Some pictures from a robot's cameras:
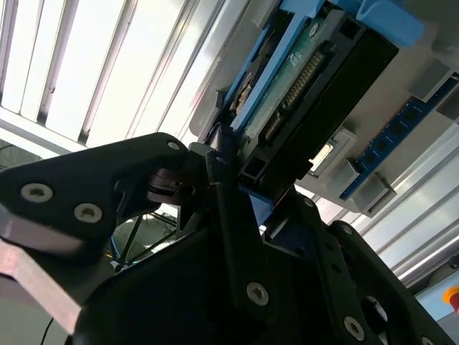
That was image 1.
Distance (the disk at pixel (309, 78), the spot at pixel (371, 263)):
7 cm
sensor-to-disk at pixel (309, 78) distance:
10 cm
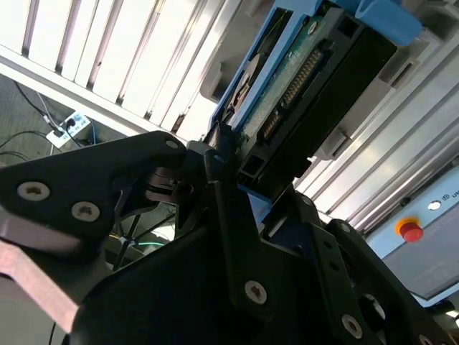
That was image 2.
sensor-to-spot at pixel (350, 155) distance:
41 cm
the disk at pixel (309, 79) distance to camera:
10 cm
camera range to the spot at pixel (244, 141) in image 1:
12 cm
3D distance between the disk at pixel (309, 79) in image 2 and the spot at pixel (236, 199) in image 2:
5 cm
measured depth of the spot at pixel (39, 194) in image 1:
7 cm
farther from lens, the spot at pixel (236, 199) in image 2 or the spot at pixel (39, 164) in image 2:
The spot at pixel (236, 199) in image 2
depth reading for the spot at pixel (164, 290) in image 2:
6 cm
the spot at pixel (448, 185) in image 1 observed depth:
30 cm
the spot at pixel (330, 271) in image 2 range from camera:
8 cm
